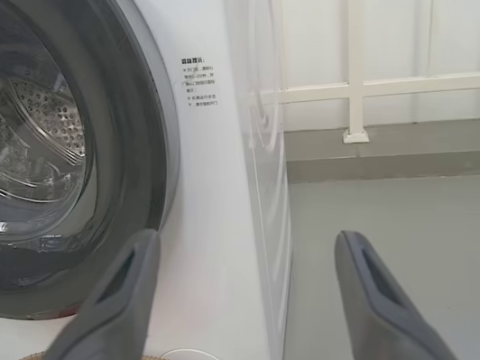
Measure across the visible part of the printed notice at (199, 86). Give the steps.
Actual span ≈ 4.5 cm
Edges: (196, 57), (202, 106)
Apparent span = √((202 − 196)² + (106 − 57)²) = 49 px
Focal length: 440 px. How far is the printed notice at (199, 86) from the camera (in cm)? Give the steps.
Depth = focal length × actual span / apparent span = 440 × 4.5 / 49 = 40.4 cm
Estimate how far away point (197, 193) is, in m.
0.45
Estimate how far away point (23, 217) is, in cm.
54.5
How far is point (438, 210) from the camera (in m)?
1.03
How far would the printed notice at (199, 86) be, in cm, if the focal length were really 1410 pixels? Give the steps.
Depth = focal length × actual span / apparent span = 1410 × 4.5 / 49 = 129.5 cm
